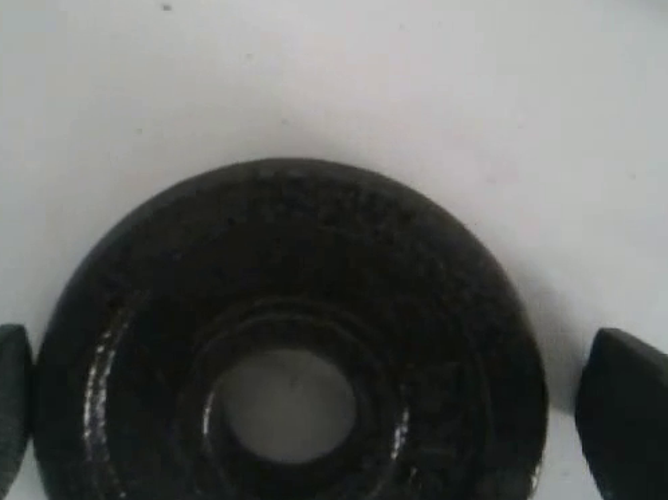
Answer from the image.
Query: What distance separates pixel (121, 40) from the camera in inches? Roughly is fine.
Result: 5
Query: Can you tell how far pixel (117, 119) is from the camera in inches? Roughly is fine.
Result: 5
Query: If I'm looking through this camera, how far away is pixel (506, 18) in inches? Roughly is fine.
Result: 5
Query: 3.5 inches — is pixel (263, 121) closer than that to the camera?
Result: No
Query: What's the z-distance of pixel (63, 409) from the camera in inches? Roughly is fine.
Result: 5
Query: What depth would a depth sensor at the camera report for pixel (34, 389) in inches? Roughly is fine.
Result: 5
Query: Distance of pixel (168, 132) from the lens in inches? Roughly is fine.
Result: 5
